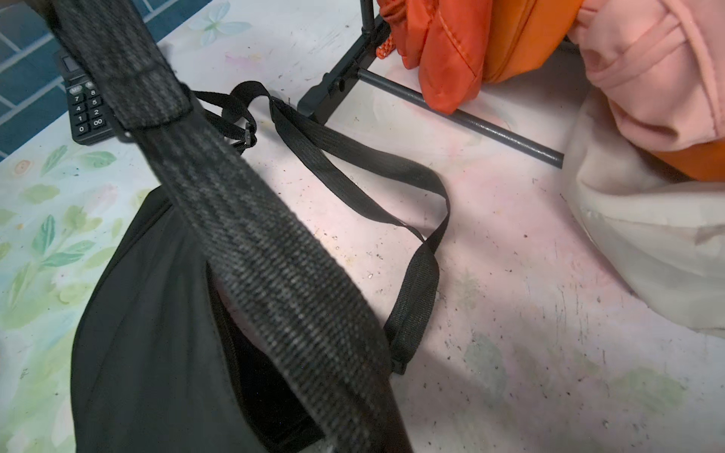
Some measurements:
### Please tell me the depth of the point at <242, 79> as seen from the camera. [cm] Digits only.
37.3

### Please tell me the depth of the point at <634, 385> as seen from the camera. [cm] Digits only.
19.3

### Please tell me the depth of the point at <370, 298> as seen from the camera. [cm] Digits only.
23.5

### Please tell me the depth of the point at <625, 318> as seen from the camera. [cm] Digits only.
21.2

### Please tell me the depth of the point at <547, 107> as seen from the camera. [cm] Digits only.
30.3

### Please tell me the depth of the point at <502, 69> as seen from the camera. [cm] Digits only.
20.8

